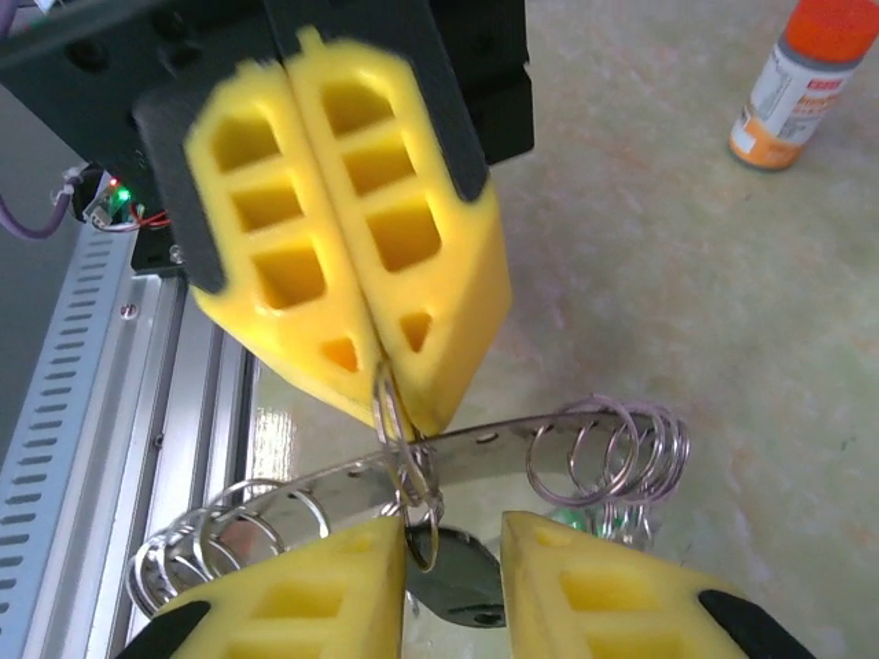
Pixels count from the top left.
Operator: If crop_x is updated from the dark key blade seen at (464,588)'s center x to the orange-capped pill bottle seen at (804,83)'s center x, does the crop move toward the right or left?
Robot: right
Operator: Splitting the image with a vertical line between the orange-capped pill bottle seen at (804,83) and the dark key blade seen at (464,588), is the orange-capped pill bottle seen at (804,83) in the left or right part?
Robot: right
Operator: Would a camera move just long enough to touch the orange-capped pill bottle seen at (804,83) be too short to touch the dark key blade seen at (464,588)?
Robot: no
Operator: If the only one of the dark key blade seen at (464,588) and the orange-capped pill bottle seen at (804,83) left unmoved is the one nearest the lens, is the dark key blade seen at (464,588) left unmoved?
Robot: yes
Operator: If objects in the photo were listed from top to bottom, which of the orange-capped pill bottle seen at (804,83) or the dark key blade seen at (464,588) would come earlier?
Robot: the orange-capped pill bottle
